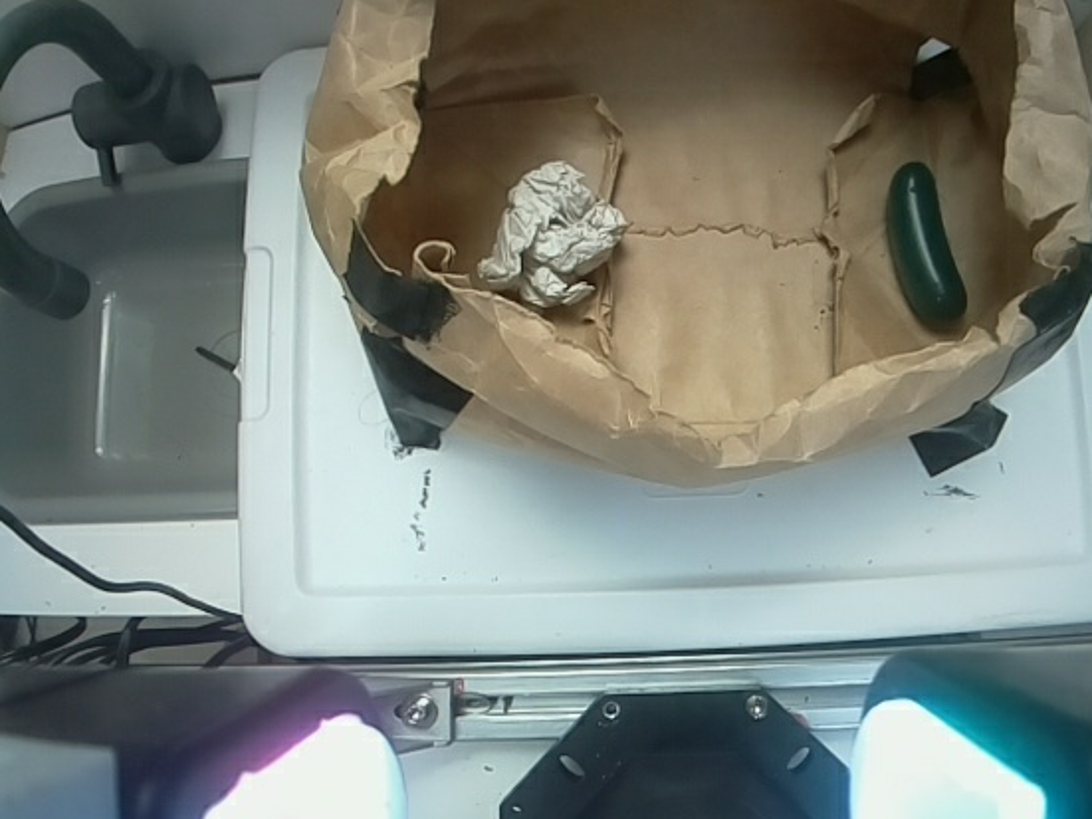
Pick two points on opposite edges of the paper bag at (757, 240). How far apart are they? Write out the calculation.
Real size ~ 21.9 cm
Edges: (320, 240), (1085, 240)
Size in pixels = 1085 - 320 = 765 px
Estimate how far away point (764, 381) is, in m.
0.29
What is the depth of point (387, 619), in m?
0.28
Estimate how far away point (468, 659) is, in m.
0.28
